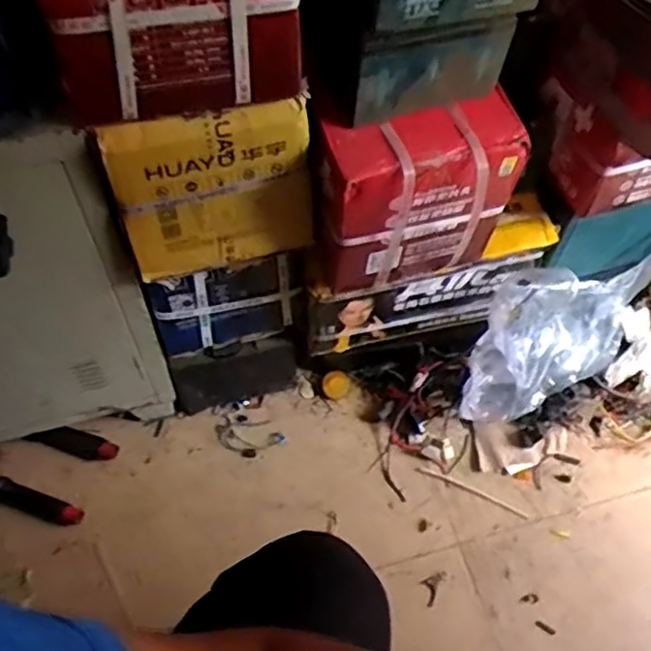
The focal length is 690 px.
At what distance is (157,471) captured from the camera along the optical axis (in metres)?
0.989

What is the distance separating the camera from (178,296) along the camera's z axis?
0.807 m

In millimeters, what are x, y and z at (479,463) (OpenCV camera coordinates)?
(222, 199, 997)

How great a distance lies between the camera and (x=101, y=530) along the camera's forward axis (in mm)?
957

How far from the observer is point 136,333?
819 mm

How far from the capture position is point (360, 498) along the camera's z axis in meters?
0.972

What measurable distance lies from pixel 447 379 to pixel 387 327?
0.151m

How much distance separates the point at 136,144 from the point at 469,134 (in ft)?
0.996

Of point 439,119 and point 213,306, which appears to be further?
point 213,306

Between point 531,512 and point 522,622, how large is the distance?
148mm

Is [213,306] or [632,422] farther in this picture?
[632,422]

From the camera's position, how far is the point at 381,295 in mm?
866

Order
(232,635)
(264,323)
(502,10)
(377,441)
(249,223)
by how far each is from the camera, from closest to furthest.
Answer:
(232,635) < (502,10) < (249,223) < (264,323) < (377,441)

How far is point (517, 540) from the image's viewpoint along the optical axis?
93.3 cm

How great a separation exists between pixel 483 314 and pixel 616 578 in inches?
15.77

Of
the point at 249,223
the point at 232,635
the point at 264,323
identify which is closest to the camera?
the point at 232,635

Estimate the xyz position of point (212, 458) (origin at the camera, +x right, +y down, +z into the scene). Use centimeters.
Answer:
(-16.4, 19.3, 100.1)

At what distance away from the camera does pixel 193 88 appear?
1.897 ft

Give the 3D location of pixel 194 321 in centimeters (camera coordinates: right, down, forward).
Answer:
(-16.2, -0.5, 85.4)

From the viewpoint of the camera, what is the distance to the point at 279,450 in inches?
39.52

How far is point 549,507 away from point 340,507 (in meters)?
0.294

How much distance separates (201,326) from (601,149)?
20.05 inches
